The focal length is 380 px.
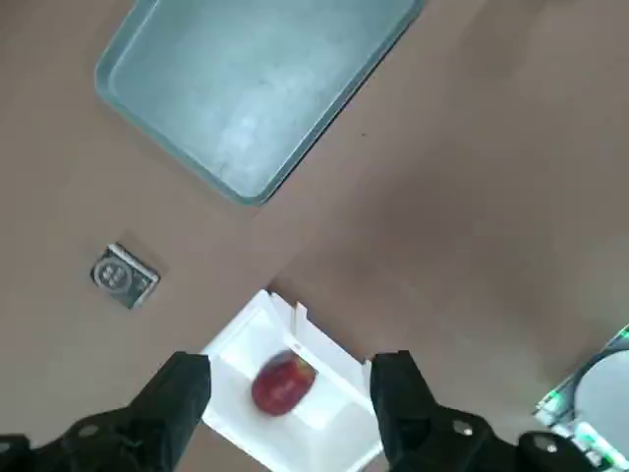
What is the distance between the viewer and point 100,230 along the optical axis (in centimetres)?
49.8

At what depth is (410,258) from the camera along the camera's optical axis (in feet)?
1.68

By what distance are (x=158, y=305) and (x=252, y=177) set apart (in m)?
0.22

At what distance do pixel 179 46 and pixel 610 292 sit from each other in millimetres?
656

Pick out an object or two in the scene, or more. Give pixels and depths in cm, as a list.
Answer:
- apple (282, 382): 49.3 cm
- tray (256, 89): 45.8 cm

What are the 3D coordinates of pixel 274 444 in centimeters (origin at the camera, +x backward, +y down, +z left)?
(-49.3, 26.8, 5.6)

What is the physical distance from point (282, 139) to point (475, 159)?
24.6 centimetres

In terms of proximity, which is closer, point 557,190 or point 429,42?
point 429,42

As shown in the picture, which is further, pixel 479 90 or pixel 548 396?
pixel 548 396

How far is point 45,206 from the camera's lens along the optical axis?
0.49 metres

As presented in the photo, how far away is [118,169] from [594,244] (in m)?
0.64

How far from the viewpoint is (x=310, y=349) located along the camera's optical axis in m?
0.44

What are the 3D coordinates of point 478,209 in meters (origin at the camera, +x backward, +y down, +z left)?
(-0.499, -0.040, -0.211)

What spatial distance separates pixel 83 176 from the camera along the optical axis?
0.48 metres

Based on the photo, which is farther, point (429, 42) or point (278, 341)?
point (278, 341)

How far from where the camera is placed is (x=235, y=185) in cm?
48.6

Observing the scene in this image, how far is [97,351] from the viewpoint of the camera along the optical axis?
1.774ft

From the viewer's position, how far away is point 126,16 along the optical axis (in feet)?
1.41
